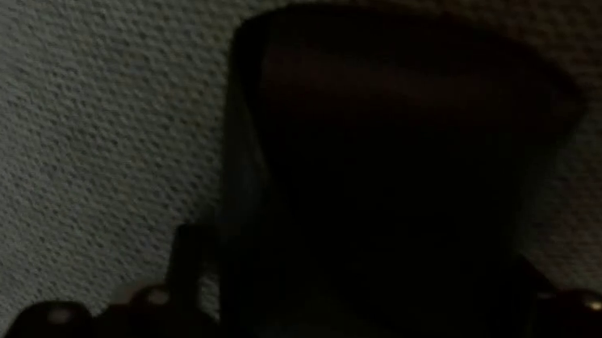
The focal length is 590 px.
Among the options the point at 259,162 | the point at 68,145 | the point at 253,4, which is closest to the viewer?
the point at 259,162

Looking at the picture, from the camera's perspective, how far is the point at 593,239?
0.170 meters

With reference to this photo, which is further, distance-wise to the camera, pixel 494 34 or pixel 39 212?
pixel 39 212

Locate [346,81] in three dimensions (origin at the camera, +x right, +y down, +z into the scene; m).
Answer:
(0.009, -0.017, 0.121)

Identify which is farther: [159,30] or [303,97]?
[159,30]

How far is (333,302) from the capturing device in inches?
5.20

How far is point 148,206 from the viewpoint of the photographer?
163mm

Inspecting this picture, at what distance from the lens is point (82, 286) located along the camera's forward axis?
7.02 inches

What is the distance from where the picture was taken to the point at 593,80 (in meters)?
0.144

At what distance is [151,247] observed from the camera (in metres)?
0.167

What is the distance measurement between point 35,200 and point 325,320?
103 millimetres

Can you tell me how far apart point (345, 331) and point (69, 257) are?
9.3 centimetres

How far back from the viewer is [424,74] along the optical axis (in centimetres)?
12.4

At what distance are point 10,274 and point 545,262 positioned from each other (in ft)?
0.542

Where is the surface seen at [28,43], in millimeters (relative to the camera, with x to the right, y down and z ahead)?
(-84, -39, 174)

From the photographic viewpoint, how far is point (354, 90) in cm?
12.1

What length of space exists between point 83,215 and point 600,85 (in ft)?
0.453

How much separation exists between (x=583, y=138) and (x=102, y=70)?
0.403 ft

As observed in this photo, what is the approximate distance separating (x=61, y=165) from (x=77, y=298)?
0.142 feet

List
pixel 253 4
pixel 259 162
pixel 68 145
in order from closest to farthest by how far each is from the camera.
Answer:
pixel 259 162, pixel 253 4, pixel 68 145

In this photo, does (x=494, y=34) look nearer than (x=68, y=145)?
Yes

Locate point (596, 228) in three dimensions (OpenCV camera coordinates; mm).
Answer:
(77, 16, 168)

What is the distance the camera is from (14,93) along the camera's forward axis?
0.180m
